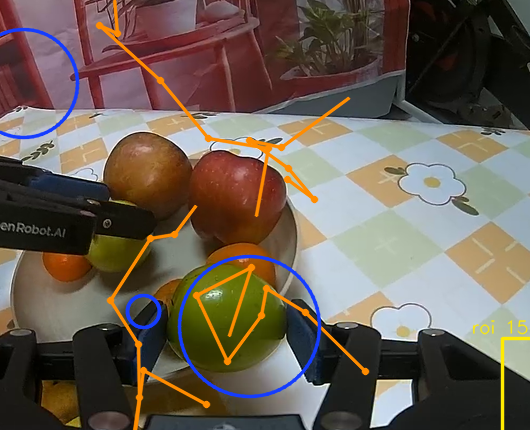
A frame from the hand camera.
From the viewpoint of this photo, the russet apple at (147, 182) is 25.9 cm away.
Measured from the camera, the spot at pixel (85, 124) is 46.7 cm away.
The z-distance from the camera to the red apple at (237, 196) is 22.3 cm.
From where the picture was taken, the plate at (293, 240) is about 23.4 cm away.
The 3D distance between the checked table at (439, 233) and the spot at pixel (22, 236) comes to 24.8 cm.
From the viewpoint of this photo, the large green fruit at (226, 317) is 12.6 cm away.
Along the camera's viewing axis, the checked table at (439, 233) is 25.7 cm out.
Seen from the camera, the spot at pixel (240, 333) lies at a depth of 12.6 cm.
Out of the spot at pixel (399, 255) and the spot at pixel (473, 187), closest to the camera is the spot at pixel (399, 255).
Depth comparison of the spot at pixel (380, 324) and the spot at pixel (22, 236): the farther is the spot at pixel (380, 324).
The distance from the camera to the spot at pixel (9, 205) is 12.9 cm.
